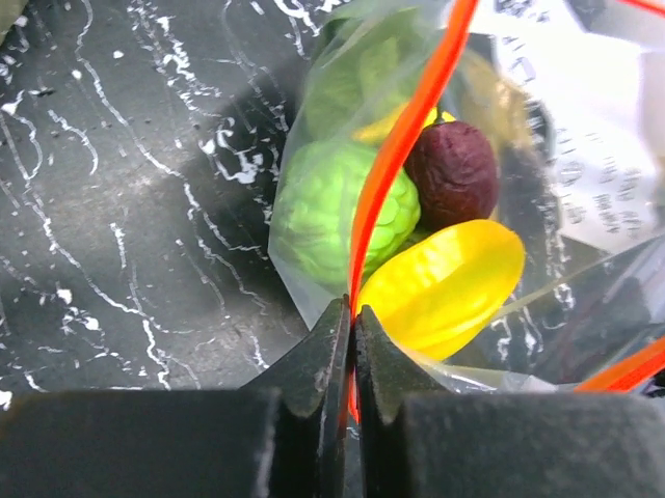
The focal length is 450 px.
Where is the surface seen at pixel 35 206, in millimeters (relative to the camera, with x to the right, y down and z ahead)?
(-165, -23, 258)

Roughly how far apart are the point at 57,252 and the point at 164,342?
0.266 feet

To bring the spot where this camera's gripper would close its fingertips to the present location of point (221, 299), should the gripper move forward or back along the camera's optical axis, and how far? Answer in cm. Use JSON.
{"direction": "forward", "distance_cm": 15.9}

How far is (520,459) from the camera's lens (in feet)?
0.097

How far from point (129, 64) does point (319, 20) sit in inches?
5.69

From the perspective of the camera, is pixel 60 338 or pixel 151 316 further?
pixel 151 316

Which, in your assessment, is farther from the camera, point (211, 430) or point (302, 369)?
point (302, 369)

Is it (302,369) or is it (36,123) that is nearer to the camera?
(302,369)

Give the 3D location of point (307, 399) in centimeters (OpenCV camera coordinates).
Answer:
(-0.4, 2.4, 7.2)

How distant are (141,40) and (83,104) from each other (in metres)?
0.055

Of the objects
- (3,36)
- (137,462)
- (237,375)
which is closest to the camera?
(137,462)

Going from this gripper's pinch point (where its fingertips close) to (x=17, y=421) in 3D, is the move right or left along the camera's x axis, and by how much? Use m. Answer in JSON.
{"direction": "left", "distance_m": 0.030}

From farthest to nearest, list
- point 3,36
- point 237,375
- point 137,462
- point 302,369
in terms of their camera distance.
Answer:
point 237,375 > point 3,36 > point 302,369 > point 137,462

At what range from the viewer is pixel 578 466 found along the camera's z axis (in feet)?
0.095

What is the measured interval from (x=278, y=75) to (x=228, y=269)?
145 mm

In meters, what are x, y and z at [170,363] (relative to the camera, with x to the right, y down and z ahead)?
(-0.103, 0.073, 0.291)

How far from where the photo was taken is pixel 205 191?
30.3 cm

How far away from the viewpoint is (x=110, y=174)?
276 mm

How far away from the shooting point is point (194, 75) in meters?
0.300

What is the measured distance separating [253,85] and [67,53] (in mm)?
111

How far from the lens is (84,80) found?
0.270m

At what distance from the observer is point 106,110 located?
27.5 cm

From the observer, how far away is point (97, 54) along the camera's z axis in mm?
273

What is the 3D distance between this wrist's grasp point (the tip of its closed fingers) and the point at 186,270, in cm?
17.9

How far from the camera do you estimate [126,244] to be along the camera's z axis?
280mm

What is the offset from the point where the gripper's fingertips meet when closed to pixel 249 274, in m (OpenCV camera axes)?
(-0.064, -0.002, 0.168)
